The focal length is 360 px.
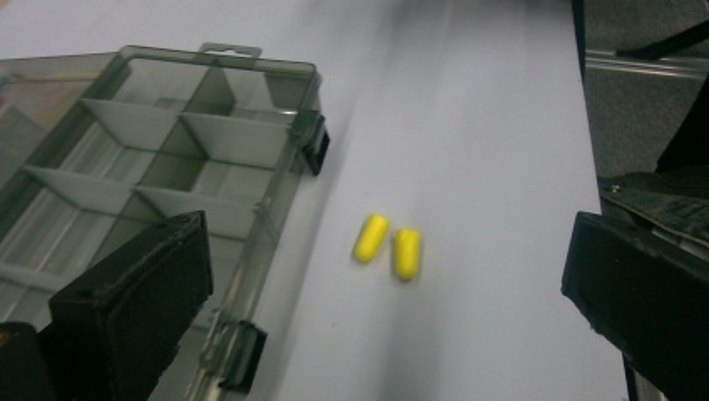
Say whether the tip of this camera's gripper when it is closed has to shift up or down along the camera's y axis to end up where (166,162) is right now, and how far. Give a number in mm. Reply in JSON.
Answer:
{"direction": "up", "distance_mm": 28}

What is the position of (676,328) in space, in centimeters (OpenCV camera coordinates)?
(5.7, 2.3, 6.4)

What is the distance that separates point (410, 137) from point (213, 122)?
0.12m

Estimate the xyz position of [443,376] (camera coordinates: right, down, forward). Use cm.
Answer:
(4.1, 8.0, 16.5)

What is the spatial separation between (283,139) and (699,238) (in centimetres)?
31.1

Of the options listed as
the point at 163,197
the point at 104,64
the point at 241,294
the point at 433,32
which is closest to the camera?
the point at 241,294

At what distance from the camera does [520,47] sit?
0.27 meters

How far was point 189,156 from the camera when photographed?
0.21m

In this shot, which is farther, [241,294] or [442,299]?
[442,299]

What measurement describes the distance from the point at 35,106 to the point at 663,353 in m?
0.36

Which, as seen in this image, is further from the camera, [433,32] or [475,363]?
[433,32]

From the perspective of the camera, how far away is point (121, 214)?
0.17 m

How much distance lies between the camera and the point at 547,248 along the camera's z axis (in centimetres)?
19.2

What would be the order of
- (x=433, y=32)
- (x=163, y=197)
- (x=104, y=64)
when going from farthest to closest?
(x=433, y=32) > (x=104, y=64) > (x=163, y=197)

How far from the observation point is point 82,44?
306 mm

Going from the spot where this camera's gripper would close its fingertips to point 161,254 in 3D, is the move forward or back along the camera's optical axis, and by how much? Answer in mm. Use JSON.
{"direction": "back", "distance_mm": 46}

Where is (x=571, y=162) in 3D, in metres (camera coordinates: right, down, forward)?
(0.131, -0.023, 0.218)

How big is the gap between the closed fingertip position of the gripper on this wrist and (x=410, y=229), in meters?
0.09

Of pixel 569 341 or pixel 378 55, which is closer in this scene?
pixel 569 341

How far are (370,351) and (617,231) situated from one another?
0.414 ft

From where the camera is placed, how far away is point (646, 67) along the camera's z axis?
46.52 inches

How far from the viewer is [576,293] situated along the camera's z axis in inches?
3.38

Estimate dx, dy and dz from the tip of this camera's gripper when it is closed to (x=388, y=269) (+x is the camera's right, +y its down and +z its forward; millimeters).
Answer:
(8, 29, 78)

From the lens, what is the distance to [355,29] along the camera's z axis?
0.29m

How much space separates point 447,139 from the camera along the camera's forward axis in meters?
0.23

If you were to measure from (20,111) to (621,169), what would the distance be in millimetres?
1218

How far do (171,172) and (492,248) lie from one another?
178mm
